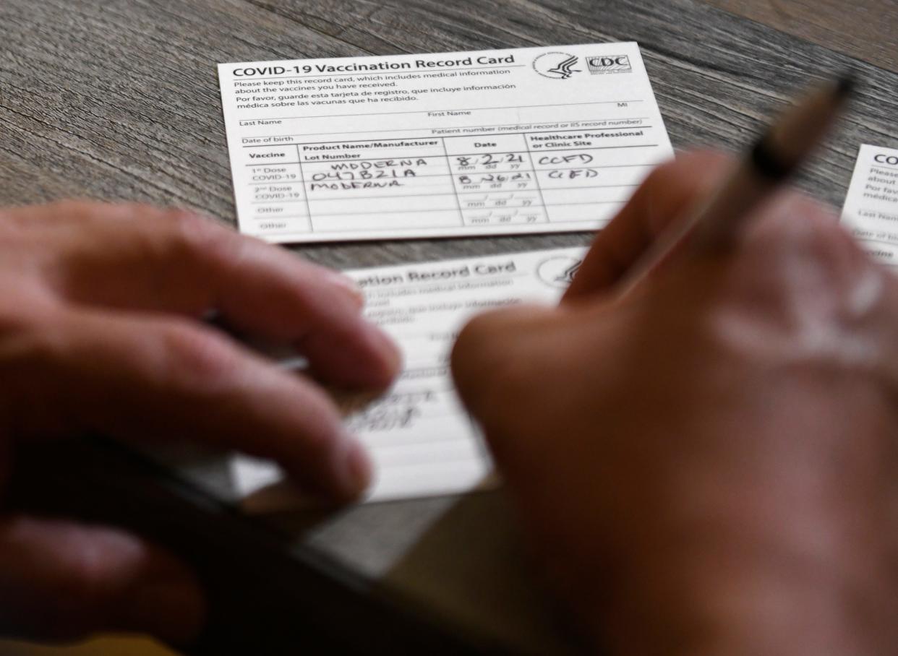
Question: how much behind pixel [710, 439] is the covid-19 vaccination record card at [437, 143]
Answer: about 0.123 m

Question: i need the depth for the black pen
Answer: about 0.273 m

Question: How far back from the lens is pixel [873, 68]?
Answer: about 0.437 m

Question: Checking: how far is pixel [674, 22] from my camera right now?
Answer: about 0.443 m

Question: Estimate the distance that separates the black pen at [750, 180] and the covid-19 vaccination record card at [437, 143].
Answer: about 0.130 m

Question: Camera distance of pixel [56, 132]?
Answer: about 0.381 m

